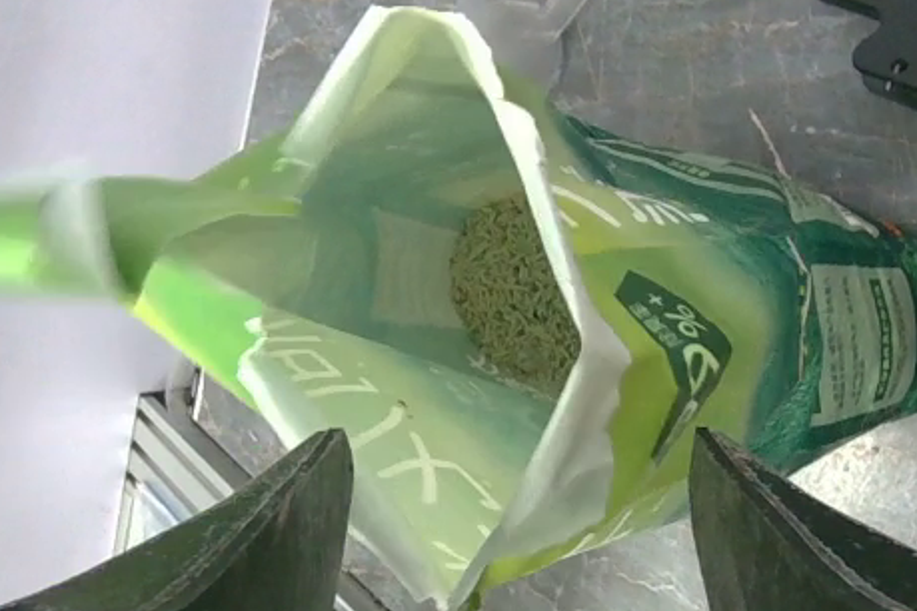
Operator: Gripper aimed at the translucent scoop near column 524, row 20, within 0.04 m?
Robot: nope
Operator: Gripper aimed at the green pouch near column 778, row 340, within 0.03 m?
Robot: nope
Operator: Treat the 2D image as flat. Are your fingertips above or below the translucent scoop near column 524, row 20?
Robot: below
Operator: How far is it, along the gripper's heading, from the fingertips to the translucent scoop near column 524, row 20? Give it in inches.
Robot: 12.2 in
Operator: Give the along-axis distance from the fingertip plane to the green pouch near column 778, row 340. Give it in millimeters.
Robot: 40 mm
